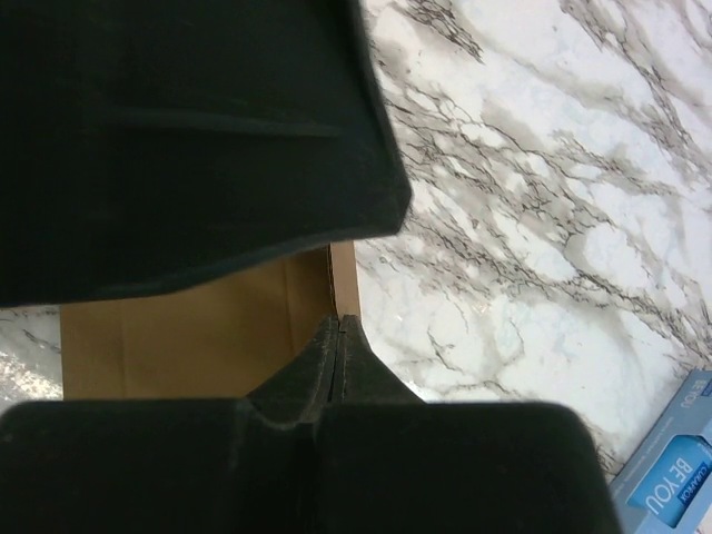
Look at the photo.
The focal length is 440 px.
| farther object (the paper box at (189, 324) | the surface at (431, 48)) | The surface at (431, 48). |
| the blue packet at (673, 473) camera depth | 28 centimetres. |
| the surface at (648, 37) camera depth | 37 centimetres. |
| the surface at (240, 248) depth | 8 centimetres. |
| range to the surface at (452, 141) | 29 centimetres. |
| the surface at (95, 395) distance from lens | 20 centimetres. |
